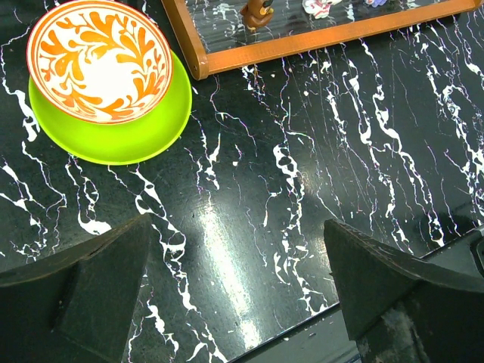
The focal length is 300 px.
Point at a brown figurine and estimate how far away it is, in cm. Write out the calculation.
Pixel: (258, 13)
Opposite edges: (243, 15), (272, 15)
Span in pixels = 272 - 243 = 29 px
True span ~ 3.3 cm
Distance = focal length * true span / span in pixels = 300 * 3.3 / 29 = 34.1 cm
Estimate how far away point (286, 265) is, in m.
0.34
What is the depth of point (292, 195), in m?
0.35
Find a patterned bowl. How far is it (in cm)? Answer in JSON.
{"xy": [100, 60], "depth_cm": 29.0}
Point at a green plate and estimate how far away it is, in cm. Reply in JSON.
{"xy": [130, 143], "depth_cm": 30.0}
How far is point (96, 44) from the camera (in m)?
0.28
